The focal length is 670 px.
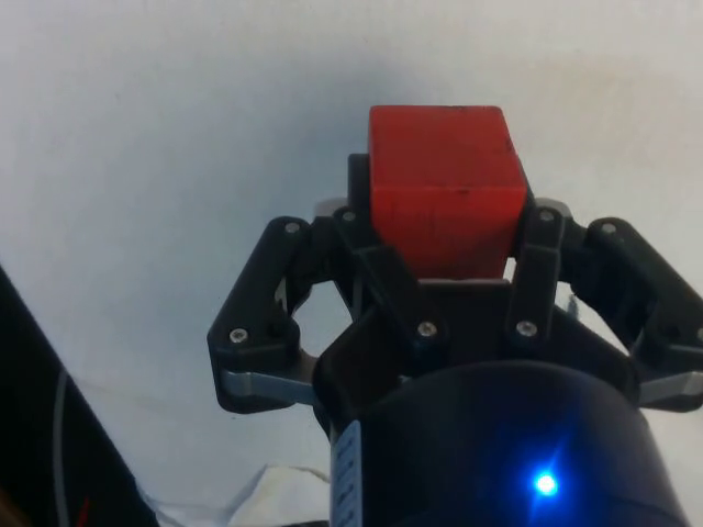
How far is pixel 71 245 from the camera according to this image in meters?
0.432

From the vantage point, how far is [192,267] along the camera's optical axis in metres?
0.440

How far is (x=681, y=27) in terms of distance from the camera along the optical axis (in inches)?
12.22

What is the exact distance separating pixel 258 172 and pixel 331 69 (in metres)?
0.078

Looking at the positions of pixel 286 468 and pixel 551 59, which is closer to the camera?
pixel 551 59

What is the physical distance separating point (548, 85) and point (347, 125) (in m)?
0.104

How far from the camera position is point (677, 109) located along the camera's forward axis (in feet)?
1.113

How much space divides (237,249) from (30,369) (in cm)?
72.9

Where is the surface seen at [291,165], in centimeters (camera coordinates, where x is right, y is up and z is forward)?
(-3.5, 6.2, 37.7)

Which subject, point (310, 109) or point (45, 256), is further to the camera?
point (45, 256)

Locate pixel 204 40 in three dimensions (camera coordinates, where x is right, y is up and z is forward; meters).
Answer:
(-0.073, 0.115, 0.328)

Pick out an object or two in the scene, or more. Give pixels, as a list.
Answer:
- cube [445, 184]

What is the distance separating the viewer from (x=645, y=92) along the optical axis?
1.095 feet

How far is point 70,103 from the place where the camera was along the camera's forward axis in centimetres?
35.8

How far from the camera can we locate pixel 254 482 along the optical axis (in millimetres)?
634

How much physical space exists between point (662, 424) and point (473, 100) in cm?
33.1

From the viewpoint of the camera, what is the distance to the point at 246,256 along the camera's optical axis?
42.9cm
